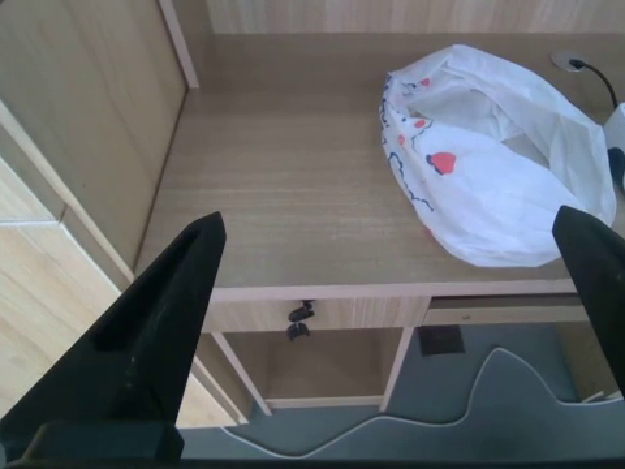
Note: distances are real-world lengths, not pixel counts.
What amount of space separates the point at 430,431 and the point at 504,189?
809 millimetres

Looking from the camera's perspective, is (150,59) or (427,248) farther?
(150,59)

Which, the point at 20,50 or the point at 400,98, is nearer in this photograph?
the point at 20,50

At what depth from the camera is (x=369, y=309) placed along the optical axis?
1.667 ft

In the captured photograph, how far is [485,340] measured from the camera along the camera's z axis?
1.107 meters

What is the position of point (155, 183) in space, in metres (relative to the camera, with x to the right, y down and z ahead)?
(-0.185, -0.060, 0.523)

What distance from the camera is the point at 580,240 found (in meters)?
0.109

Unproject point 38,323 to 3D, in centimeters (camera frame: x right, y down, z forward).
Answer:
(-31.9, 10.5, 51.9)

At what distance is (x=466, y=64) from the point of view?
546 mm

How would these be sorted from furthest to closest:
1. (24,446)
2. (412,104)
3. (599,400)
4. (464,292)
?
(599,400), (412,104), (464,292), (24,446)

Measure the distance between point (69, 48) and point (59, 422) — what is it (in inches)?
14.99

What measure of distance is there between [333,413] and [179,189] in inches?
29.02

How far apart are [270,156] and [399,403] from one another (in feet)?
2.498

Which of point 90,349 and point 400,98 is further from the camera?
point 400,98

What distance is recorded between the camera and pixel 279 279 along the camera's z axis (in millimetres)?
446

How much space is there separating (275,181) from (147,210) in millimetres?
149

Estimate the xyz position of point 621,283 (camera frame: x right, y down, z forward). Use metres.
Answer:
(0.070, 0.011, 0.090)

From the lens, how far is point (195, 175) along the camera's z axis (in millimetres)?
537

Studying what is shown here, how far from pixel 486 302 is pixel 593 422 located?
74.6 cm

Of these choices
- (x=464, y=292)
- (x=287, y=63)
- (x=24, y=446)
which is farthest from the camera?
(x=287, y=63)

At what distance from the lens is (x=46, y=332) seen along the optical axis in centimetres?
54.0

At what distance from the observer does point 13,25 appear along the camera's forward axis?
0.304 meters

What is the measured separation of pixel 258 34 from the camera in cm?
71.1
